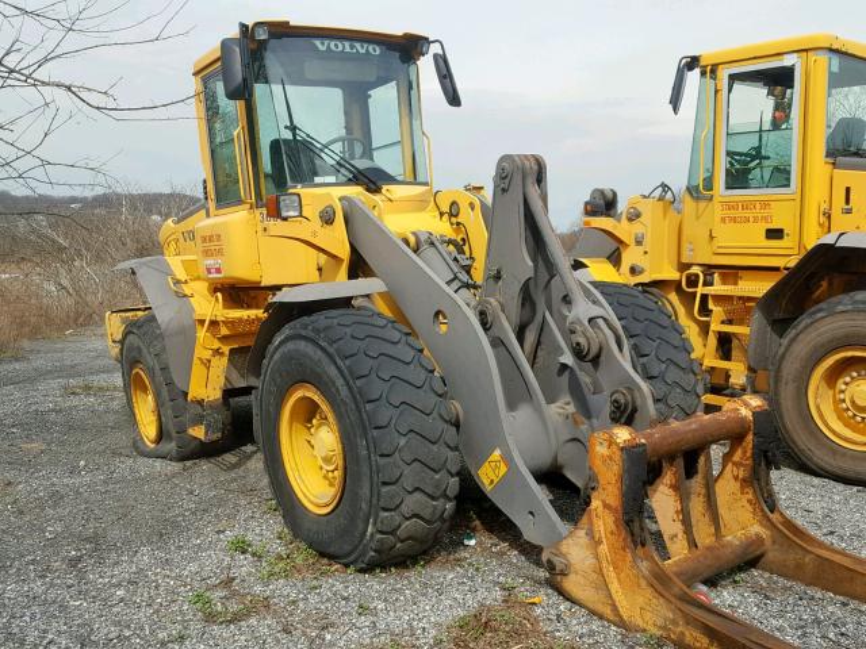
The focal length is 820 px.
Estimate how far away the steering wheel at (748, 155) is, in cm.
644.9
